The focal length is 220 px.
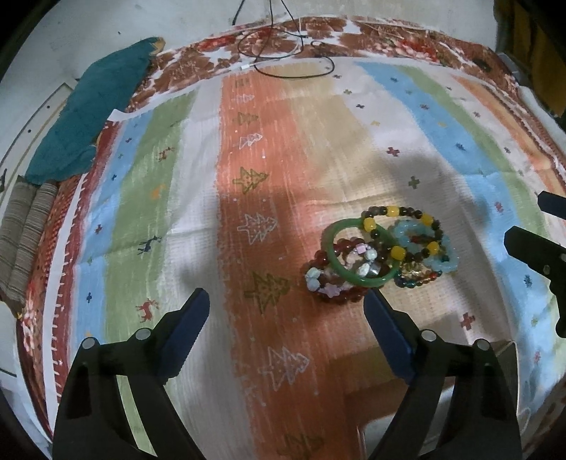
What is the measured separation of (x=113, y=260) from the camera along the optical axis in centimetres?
22.1

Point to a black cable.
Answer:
[283,50]

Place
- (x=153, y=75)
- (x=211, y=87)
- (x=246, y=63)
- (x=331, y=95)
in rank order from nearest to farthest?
(x=331, y=95) → (x=211, y=87) → (x=246, y=63) → (x=153, y=75)

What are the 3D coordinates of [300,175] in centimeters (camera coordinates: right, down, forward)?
(1.5, -6.7, 24.5)

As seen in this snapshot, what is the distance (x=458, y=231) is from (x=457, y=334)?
11.4cm

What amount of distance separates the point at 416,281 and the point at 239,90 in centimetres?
42.8

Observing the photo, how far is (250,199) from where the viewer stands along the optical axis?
234 mm

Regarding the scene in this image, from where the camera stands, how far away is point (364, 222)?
0.665 ft

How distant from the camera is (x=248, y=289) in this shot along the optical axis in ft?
0.62

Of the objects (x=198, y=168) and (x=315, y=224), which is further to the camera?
(x=198, y=168)

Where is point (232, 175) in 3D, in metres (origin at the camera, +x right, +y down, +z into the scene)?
(-0.066, -0.071, 0.252)

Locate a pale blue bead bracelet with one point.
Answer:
[440, 264]

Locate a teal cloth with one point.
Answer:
(92, 110)

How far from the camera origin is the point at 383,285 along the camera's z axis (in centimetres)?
18.2

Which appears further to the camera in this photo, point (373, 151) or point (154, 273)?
point (373, 151)

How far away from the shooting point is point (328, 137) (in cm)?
26.9

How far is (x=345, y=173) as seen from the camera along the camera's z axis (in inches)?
9.45

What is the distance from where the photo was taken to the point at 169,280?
200mm

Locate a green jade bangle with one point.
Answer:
(332, 260)

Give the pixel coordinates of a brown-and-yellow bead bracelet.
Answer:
(396, 212)

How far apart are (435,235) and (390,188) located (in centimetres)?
7.4

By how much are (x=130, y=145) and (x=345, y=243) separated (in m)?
0.45
